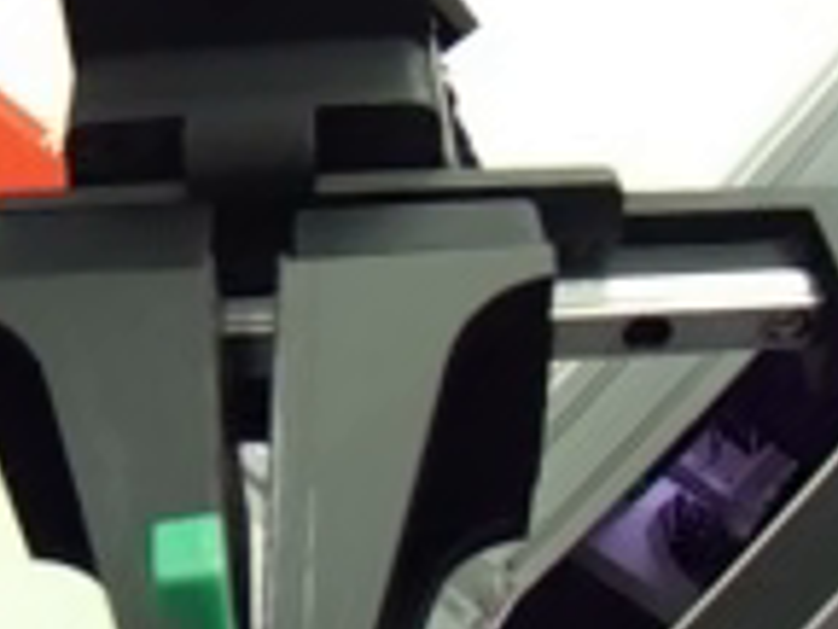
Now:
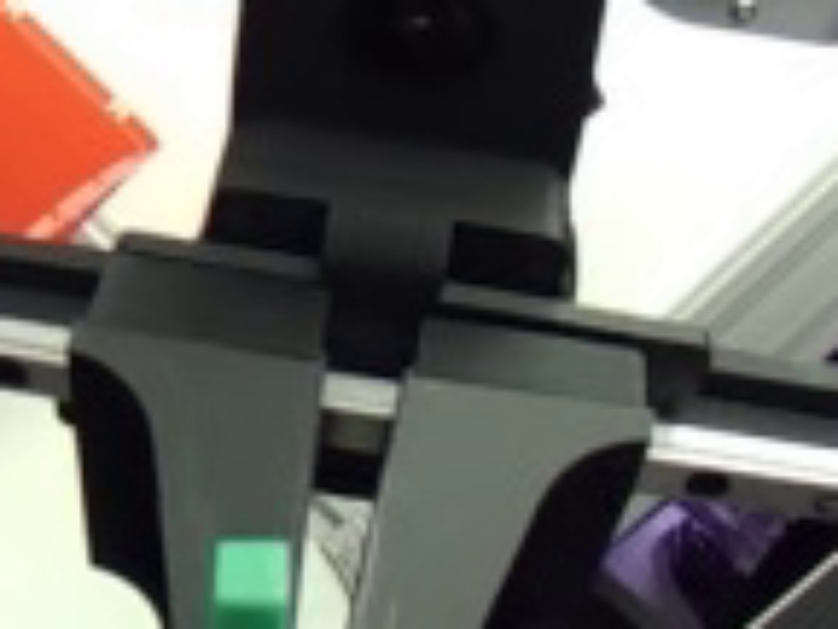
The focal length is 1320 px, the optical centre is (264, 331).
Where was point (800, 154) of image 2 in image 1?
[742, 119]
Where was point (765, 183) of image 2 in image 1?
[710, 151]
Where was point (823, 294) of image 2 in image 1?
hidden
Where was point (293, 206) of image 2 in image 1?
moved
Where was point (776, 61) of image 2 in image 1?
[710, 28]
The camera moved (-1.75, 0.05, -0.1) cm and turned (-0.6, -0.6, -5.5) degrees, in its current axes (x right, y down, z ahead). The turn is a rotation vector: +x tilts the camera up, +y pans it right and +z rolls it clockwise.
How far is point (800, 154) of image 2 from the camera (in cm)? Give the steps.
Same point in image 1: (742, 119)
Lens distortion: too large to triangulate
Depth by eye ≈ 74.2 cm
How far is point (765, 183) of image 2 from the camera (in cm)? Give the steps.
Same point in image 1: (710, 151)
Lens distortion: too large to triangulate
Depth by eye ≈ 75.0 cm
